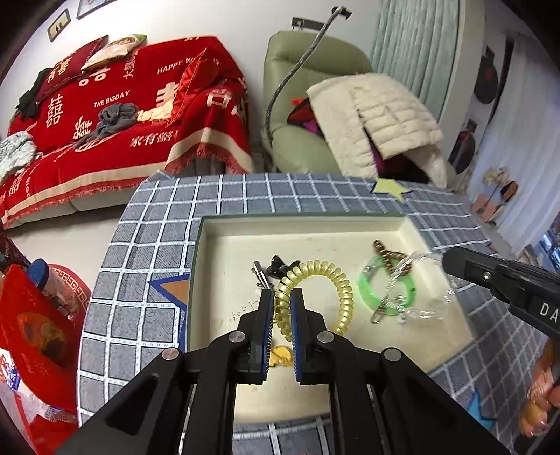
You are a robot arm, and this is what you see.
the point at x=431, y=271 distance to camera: 0.239 m
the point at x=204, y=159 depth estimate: 0.823 m
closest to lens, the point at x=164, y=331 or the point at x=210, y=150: The point at x=164, y=331
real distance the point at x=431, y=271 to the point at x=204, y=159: 0.874 m
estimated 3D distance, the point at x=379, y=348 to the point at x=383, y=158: 0.567 m
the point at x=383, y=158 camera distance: 0.571 m
